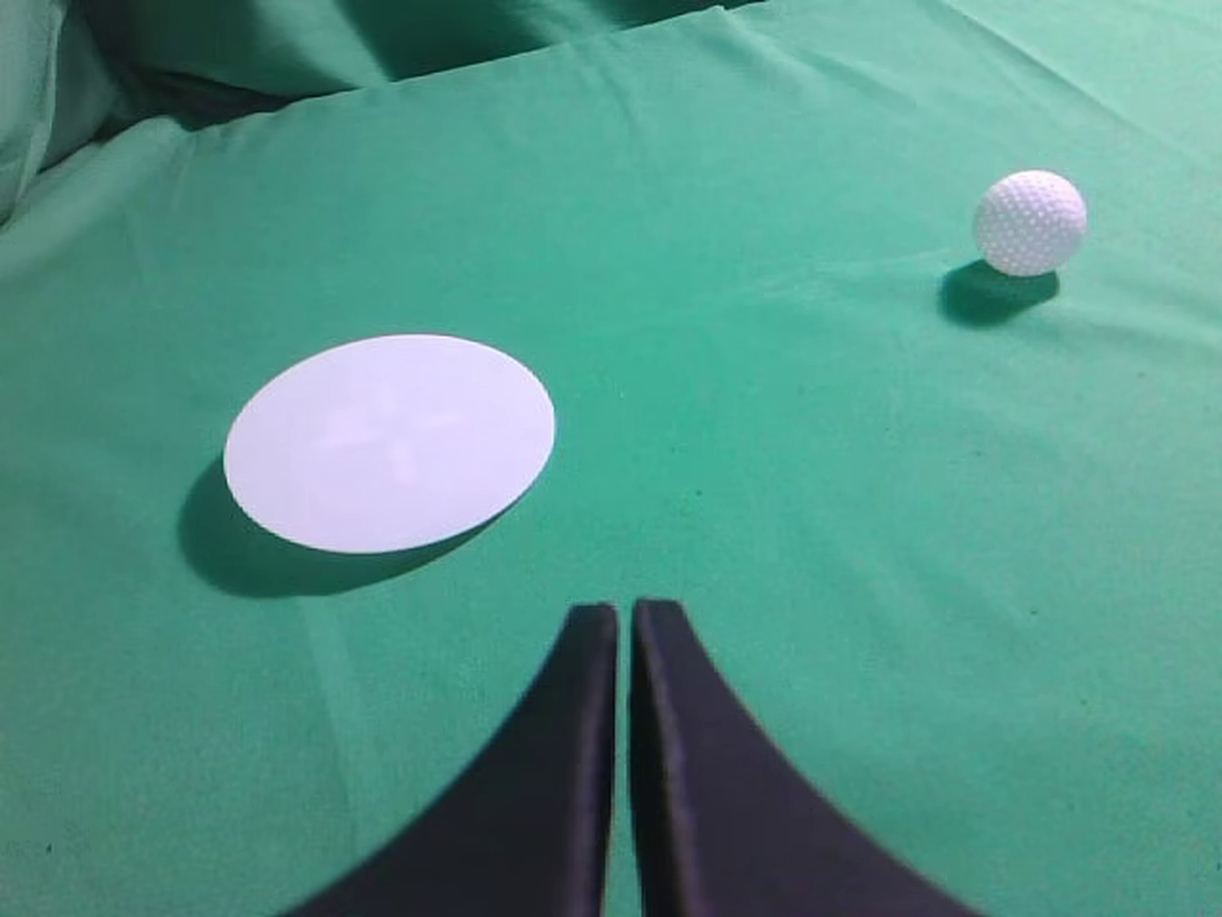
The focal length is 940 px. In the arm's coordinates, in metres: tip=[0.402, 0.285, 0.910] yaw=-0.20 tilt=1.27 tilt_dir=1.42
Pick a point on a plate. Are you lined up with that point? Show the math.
Plate: at (390, 442)
Going straight down, the gripper lands: below the picture
Gap right in the picture ≈ -0.102 m
Gap up in the picture ≈ 0.192 m
Picture right, in the arm's axes = (cos(yaw), sin(yaw)) = (cos(-0.20), sin(-0.20)) = (0.980, -0.199)
Picture up, in the arm's axes = (-sin(yaw), cos(yaw)) = (0.199, 0.980)
Move = gap right · picture right + gap up · picture up = -0.102 · (0.980, -0.199) + 0.192 · (0.199, 0.980) = (-0.062, 0.208) m
New position = tip + move = (0.402, 0.285) + (-0.062, 0.208) = (0.340, 0.493) m
Length of the move = √((-0.062)² + 0.208²) = 0.217 m
Lined up (within 0.02 m)? 0.217 ≥ 0.02, so no
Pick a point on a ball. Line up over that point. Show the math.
Ball: at (1032, 220)
Going straight down, the gripper lands: below the picture
Gap right in the picture ≈ 0.142 m
Gap up in the picture ≈ 0.251 m
Picture right, in the arm's axes = (cos(yaw), sin(yaw)) = (cos(-0.20), sin(-0.20)) = (0.980, -0.199)
Picture up, in the arm's axes = (-sin(yaw), cos(yaw)) = (0.199, 0.980)
Move = gap right · picture right + gap up · picture up = 0.142 · (0.980, -0.199) + 0.251 · (0.199, 0.980) = (0.189, 0.218) m
New position = tip + move = (0.402, 0.285) + (0.189, 0.218) = (0.591, 0.503) m
Length of the move = √(0.189² + 0.218²) = 0.289 m
Lined up to begin with (within 0.02 m)? 0.289 ≥ 0.02, so no
